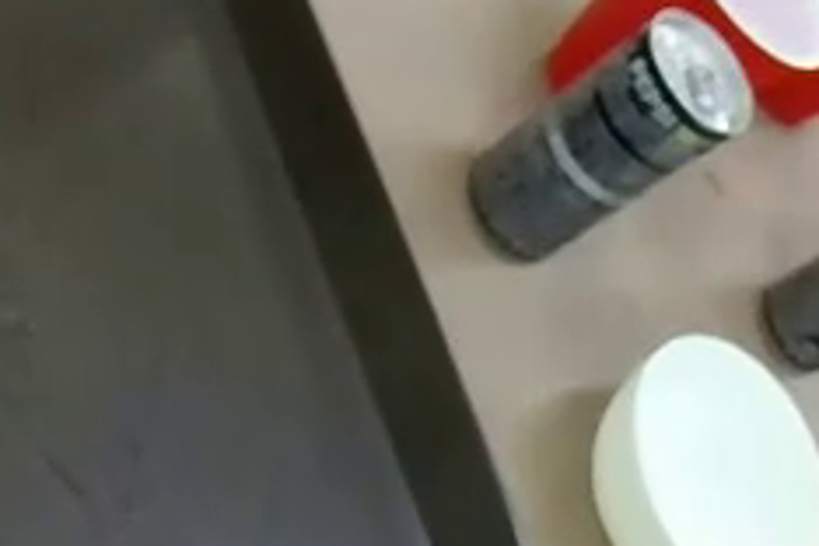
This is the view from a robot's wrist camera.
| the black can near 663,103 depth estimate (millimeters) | 438 |
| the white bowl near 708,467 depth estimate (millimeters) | 473 |
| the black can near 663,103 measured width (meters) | 0.046 |
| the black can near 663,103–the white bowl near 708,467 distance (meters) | 0.136 |
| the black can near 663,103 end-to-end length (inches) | 4.7 |
